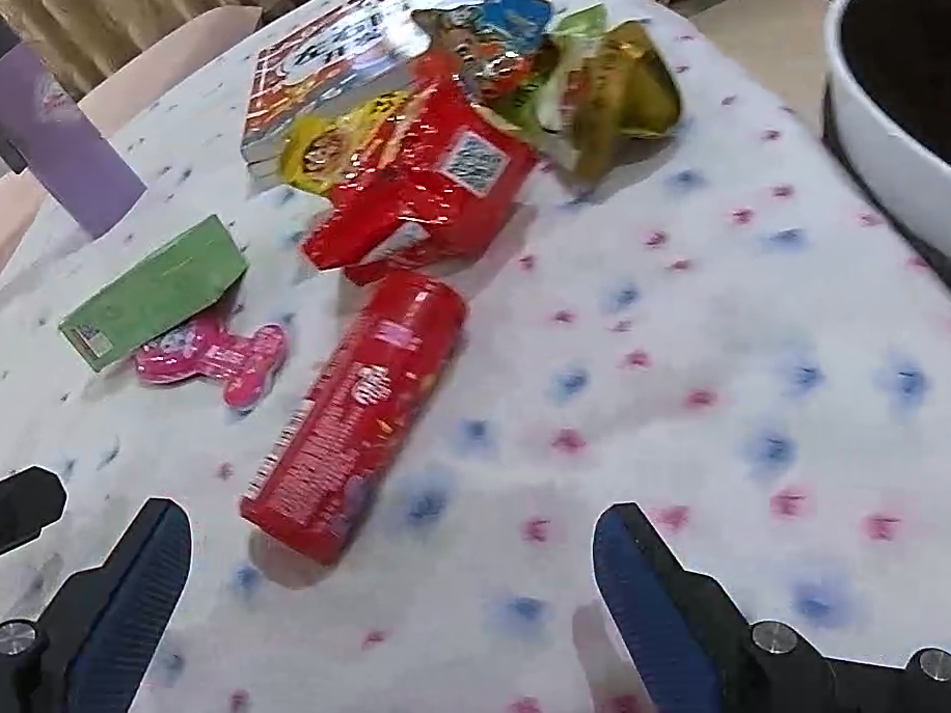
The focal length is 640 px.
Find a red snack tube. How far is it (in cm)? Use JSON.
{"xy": [358, 405], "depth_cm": 17.8}
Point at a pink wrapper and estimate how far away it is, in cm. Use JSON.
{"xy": [218, 358], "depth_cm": 26.2}
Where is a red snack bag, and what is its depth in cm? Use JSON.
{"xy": [426, 192], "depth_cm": 19.8}
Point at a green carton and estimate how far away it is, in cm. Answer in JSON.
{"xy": [156, 296], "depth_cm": 27.3}
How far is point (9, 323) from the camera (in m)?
0.458
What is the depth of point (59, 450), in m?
0.293
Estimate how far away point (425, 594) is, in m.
0.153
